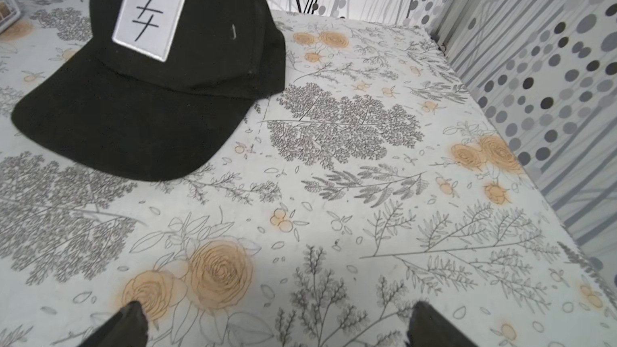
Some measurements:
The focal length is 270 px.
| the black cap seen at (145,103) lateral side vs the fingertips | Left |
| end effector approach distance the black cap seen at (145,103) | 5.7 in |
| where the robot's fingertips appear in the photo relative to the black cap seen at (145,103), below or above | Below |
